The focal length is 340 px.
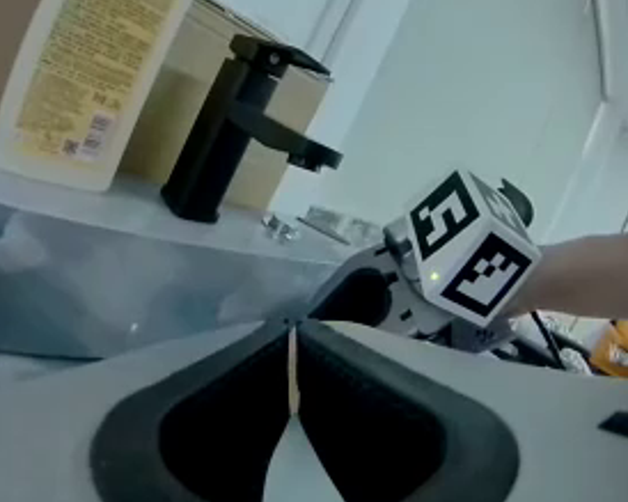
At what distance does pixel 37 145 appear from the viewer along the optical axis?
187mm

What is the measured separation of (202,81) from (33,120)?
19.7 centimetres

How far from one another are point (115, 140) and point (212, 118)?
0.277ft

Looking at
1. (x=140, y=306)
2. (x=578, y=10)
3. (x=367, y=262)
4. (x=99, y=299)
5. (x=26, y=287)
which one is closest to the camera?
(x=26, y=287)

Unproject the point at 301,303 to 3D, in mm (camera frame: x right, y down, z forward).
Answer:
(-14, 59, 396)

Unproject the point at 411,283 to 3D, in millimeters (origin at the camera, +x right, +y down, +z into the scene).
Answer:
(74, 26, 267)

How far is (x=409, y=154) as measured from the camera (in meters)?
1.046

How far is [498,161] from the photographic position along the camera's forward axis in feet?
4.992

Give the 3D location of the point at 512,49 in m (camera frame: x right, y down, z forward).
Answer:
(0.826, -0.760, 1.133)

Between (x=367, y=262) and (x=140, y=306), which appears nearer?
(x=140, y=306)

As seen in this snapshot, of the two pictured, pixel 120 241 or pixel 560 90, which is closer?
pixel 120 241

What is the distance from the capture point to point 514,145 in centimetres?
157.4

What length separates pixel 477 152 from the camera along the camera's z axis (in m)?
1.341

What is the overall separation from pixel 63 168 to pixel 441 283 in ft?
0.887

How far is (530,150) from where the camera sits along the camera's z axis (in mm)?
1771

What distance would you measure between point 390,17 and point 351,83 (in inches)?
4.97

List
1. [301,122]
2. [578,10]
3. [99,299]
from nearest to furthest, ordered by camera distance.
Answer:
[99,299]
[301,122]
[578,10]

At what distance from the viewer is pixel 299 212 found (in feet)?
1.726

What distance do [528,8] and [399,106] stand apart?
884 millimetres

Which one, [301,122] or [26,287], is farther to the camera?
[301,122]

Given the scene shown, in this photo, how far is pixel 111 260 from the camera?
232 mm

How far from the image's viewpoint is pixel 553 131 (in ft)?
6.330

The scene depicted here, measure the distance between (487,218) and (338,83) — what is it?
0.337 m
